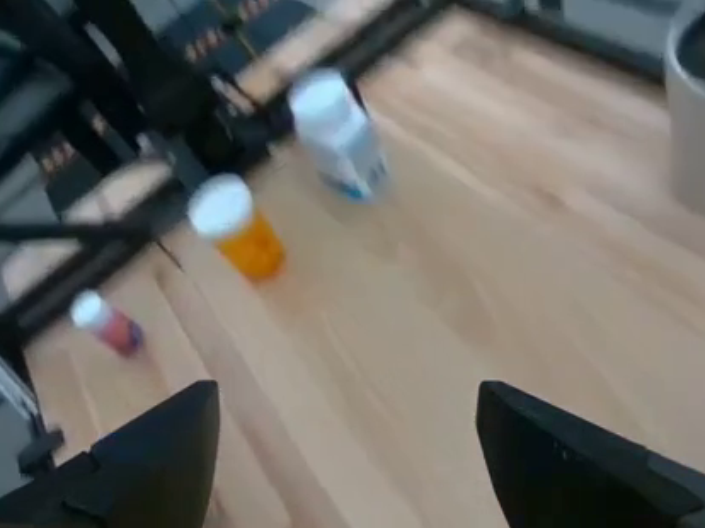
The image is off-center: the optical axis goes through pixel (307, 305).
Q: Assuming camera axes x right, y up, z forward, what's the position vector of the white bottle with respect to the gripper fingertips, in cm?
A: (1.2, 13.5, 25.5)
